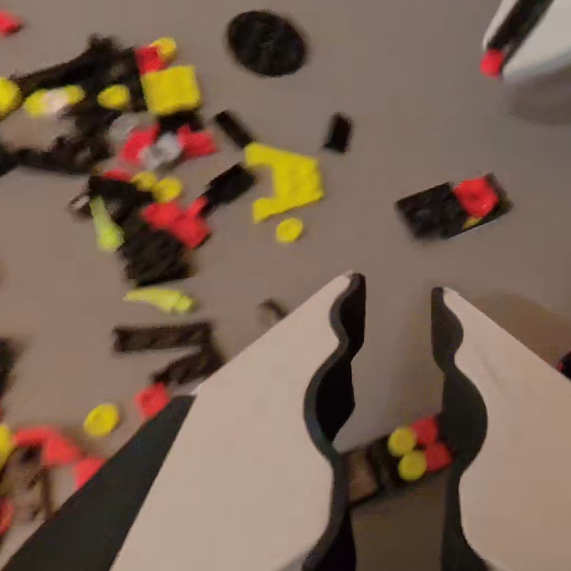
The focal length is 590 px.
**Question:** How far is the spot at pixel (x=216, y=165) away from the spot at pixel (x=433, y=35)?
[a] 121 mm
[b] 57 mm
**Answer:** a

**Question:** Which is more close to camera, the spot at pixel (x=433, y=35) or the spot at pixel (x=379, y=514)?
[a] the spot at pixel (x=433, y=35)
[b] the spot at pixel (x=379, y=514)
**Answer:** b

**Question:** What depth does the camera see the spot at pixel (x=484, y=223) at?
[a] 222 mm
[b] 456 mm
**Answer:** a

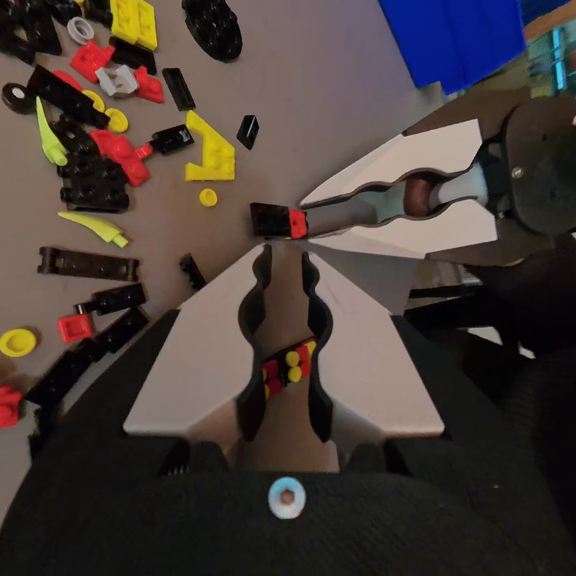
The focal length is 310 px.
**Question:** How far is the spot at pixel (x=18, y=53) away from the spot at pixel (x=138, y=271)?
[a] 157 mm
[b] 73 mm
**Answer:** b

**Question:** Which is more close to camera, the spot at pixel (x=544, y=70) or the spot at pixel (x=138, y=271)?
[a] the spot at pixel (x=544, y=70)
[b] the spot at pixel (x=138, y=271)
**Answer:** b

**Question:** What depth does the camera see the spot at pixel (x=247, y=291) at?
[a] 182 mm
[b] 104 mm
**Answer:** b

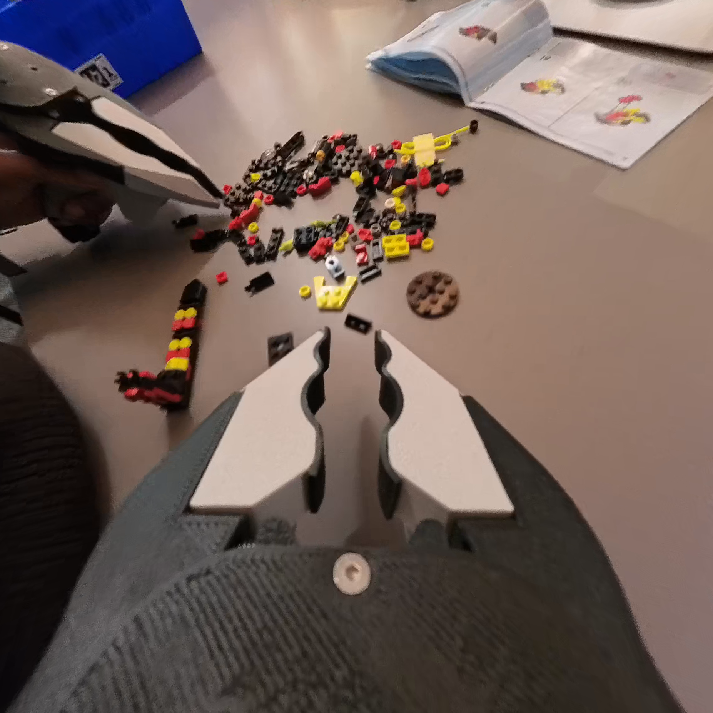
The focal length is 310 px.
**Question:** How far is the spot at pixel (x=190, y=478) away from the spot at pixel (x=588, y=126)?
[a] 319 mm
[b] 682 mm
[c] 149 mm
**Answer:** a

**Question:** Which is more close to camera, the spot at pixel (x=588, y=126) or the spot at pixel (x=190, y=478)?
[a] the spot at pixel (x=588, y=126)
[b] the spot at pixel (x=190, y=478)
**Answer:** b

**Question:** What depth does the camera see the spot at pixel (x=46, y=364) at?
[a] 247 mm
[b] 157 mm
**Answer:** a

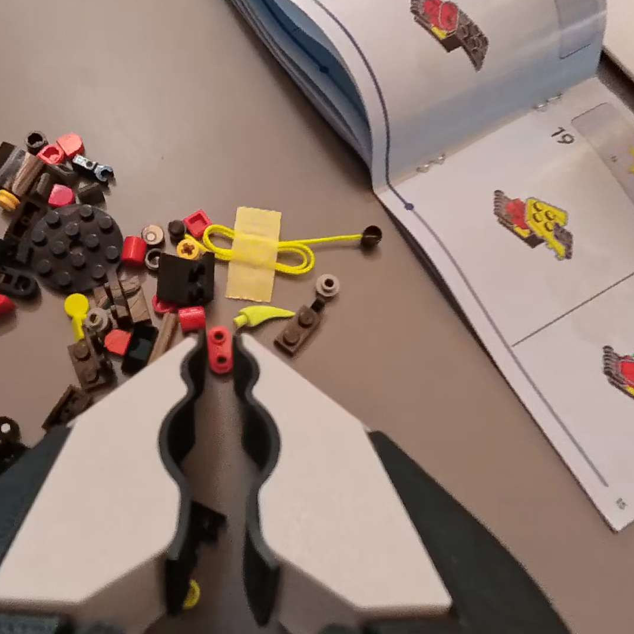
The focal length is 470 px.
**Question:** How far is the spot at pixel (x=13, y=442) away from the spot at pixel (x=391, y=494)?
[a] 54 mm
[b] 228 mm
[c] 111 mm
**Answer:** c

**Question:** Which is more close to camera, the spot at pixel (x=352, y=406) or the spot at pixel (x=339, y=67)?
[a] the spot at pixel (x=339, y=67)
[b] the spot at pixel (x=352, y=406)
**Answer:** b

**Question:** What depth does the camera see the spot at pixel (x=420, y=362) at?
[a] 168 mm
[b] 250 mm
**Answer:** a

